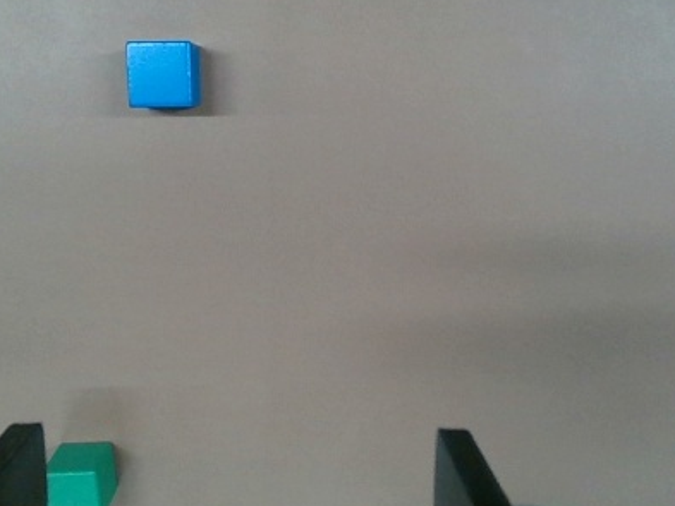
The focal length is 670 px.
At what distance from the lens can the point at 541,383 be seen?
625mm

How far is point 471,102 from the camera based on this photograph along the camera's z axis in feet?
1.83

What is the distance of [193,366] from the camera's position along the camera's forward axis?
601 millimetres

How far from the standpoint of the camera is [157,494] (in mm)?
632

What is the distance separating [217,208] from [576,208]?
310 millimetres

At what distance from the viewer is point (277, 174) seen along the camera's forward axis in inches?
22.14

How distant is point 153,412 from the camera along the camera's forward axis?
2.004 feet

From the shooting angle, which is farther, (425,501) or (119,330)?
(425,501)

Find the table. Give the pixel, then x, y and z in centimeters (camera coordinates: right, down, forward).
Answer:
(239,493), at (-9.3, 22.5, 63.6)

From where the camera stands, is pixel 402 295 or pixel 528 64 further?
pixel 402 295

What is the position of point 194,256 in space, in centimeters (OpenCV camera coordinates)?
(-12.5, 0.3, 57.6)

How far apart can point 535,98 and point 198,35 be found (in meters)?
0.29

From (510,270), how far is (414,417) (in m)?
0.16

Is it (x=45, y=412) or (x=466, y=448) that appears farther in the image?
(x=45, y=412)

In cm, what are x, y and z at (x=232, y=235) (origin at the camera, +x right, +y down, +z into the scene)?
(-9.1, -1.5, 57.3)

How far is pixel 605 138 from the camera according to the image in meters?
0.57

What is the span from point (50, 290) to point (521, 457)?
0.46 meters

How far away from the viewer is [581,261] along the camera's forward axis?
599 mm
